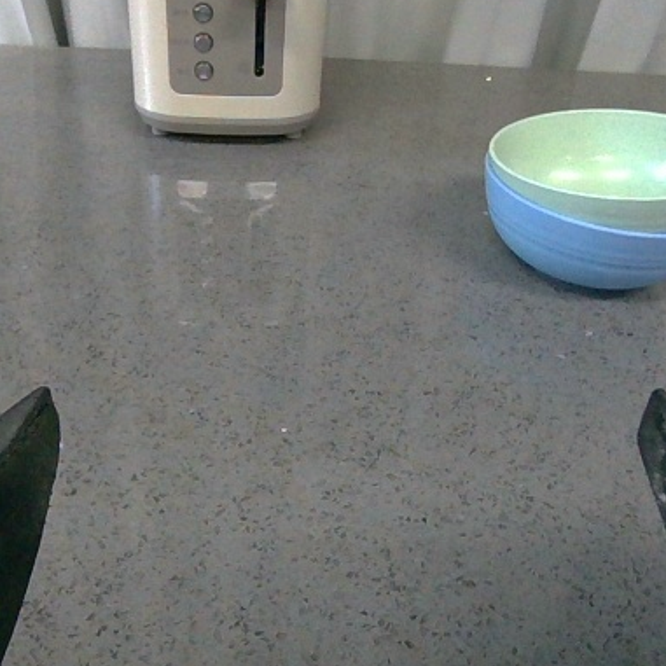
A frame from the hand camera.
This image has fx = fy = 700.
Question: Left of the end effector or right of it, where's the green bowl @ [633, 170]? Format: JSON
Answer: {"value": "right"}

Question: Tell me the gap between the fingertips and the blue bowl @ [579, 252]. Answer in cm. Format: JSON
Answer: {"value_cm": 31.8}

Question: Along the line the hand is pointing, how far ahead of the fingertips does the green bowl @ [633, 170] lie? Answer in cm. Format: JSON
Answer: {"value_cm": 34.8}

